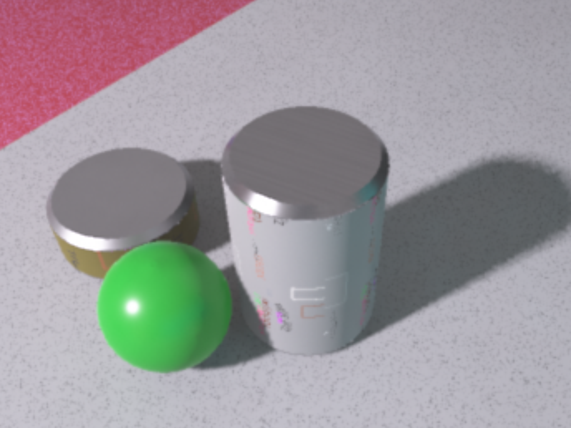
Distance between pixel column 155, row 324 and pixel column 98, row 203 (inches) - 4.4 inches
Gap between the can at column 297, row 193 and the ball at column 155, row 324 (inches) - 0.2 inches
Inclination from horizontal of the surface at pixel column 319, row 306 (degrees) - 90 degrees
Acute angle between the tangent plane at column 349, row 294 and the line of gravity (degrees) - 0 degrees
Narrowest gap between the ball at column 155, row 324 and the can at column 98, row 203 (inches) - 0.6 inches
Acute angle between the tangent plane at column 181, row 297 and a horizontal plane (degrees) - 37 degrees
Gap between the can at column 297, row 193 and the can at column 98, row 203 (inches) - 1.7 inches
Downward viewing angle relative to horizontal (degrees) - 45 degrees
